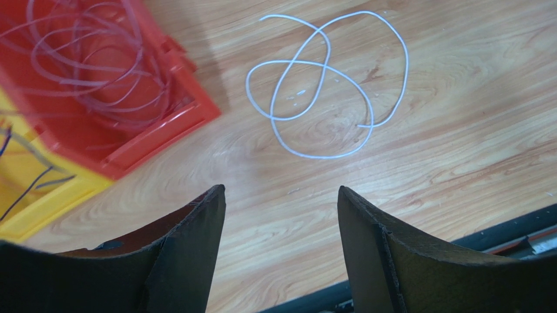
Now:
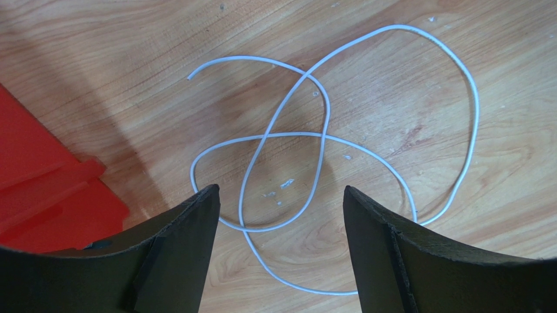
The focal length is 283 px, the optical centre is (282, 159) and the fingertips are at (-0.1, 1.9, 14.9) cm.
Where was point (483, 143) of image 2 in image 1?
[410, 82]
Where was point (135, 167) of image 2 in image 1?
[214, 71]
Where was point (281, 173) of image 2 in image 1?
[298, 86]
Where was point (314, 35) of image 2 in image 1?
[325, 12]
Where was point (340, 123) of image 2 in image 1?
[334, 60]
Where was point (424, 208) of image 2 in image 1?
[378, 118]
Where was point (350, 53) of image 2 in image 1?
[343, 23]
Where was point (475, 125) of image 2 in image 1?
[406, 70]
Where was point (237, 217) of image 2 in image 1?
[269, 110]
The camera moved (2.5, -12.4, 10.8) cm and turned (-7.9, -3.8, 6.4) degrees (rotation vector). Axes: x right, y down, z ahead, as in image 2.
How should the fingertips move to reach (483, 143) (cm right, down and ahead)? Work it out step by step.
Same point in image 1: (410, 82)
Lens distortion: small
With the camera's turn undone = (410, 82) rotated by (7.9, 3.8, -6.4) degrees = (428, 18)
Parallax in y = 18 - 143 = -125 px
Pixels from centre = 18 - 159 = -141 px
Depth = (focal length · move down - pixels from centre · move ahead) / parallax = (283 · (-12.4) - (-141) · 10.8) / (-125) = (-3509.2 - (-1522.8)) / (-125) = -1986.4 / (-125) = 15.9 cm
Right of the camera = (x - centre x) · depth / focal length = (483 - 282) · 15.9 / 283 = 11.3 cm
Down from the camera = (y - centre y) · depth / focal length = (143 - 159) · 15.9 / 283 = -0.9 cm
Offset = (right, down, depth) - fingertips = (11.3, -0.9, 15.9) - (-0.1, 1.9, 14.9) = (11.4, -2.8, 1.0) cm
Between the fingers? no
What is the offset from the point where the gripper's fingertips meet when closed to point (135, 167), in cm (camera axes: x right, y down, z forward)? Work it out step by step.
Same point in image 1: (214, 71)
Lens distortion: small
With the camera's turn undone = (214, 71) rotated by (7.9, 3.8, -6.4) degrees = (219, 35)
Parallax in y = 35 - 167 = -132 px
Pixels from centre = 35 - 159 = -124 px
Depth = (focal length · move down - pixels from centre · move ahead) / parallax = (283 · (-12.4) - (-124) · 10.8) / (-132) = (-3509.2 - (-1339.2)) / (-132) = -2170 / (-132) = 16.4 cm
Right of the camera = (x - centre x) · depth / focal length = (135 - 282) · 16.4 / 283 = -8.5 cm
Down from the camera = (y - centre y) · depth / focal length = (167 - 159) · 16.4 / 283 = 0.5 cm
Offset = (right, down, depth) - fingertips = (-8.5, 0.5, 16.4) - (-0.1, 1.9, 14.9) = (-8.4, -1.4, 1.5) cm
Between the fingers? no
